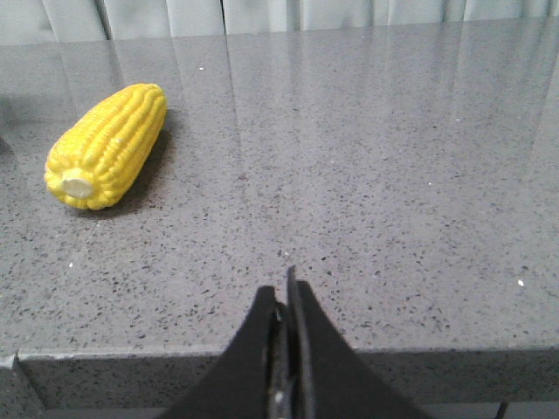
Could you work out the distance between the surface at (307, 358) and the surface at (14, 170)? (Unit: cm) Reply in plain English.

Looks like 33.6 centimeters.

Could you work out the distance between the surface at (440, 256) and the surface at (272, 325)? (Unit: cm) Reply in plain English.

Looks like 16.0 centimeters.

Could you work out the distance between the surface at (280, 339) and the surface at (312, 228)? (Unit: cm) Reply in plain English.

Looks like 16.1 centimeters.

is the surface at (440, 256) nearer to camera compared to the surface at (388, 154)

yes

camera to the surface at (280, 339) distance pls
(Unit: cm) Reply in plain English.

9.3 centimeters.

